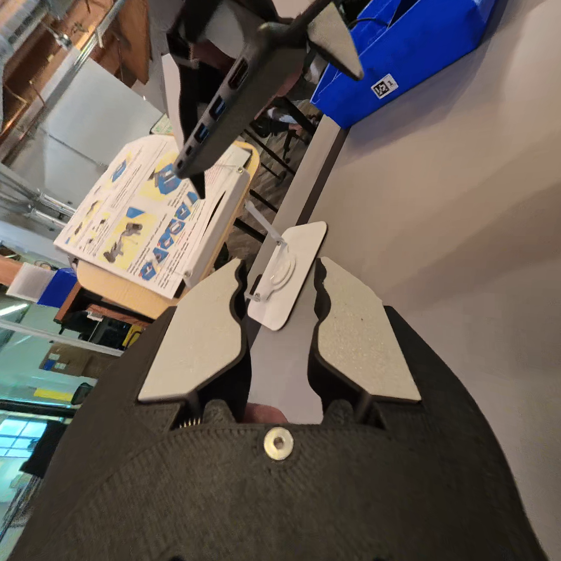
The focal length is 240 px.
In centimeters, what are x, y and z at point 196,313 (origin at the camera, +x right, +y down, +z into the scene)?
(-3.1, 1.2, 8.8)

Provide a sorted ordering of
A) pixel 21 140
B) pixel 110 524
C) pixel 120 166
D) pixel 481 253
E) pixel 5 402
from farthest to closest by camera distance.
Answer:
pixel 21 140
pixel 5 402
pixel 120 166
pixel 481 253
pixel 110 524

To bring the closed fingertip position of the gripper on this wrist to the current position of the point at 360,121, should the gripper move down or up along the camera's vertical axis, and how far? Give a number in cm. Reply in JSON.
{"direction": "up", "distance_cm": 33.6}

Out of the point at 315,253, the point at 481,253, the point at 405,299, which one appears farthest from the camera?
the point at 315,253

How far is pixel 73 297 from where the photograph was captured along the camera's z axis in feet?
4.15

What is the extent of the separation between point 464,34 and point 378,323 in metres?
0.48

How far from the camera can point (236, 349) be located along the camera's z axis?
74 millimetres

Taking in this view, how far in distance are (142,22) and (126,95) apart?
85.01 inches

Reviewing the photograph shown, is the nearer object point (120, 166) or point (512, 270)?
point (512, 270)

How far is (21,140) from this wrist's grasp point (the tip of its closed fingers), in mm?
4793

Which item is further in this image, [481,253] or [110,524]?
[481,253]

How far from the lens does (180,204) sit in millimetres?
406

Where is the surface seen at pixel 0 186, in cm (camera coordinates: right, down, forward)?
(-328.0, -110.1, 276.0)

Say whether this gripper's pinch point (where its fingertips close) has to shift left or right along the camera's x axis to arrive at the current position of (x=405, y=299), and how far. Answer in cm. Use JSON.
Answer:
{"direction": "right", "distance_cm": 13.6}

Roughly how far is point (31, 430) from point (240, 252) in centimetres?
531.6

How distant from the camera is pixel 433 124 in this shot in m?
0.34

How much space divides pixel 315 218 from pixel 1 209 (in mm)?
4629

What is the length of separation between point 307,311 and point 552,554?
0.947 ft

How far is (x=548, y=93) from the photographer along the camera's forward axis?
0.23 metres

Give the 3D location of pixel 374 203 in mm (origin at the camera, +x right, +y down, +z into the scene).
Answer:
(146, -120, 365)

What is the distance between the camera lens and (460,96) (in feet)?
1.05

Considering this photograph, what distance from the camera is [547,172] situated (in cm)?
20.4

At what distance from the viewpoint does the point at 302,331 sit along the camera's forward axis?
366 millimetres

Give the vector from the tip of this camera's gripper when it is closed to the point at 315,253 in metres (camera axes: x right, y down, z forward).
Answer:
(0.062, -0.038, 0.282)

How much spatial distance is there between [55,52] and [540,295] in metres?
4.92

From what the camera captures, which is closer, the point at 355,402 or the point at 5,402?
the point at 355,402

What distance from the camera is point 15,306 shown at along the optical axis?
4.62m
